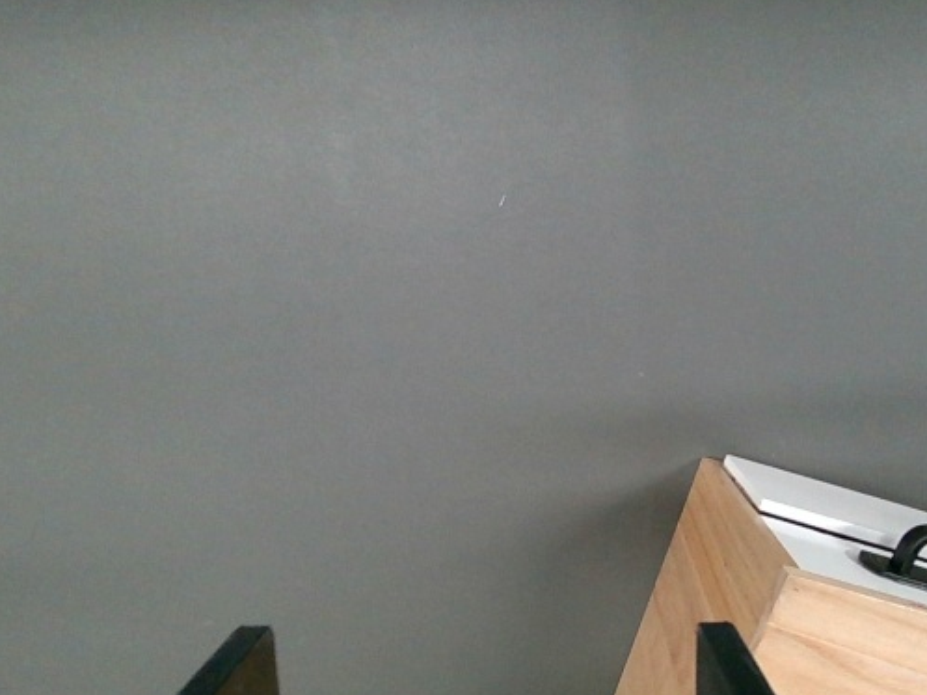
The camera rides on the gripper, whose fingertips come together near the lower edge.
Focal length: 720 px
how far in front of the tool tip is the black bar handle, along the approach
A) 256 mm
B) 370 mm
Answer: A
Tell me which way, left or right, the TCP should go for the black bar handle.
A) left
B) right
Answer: B
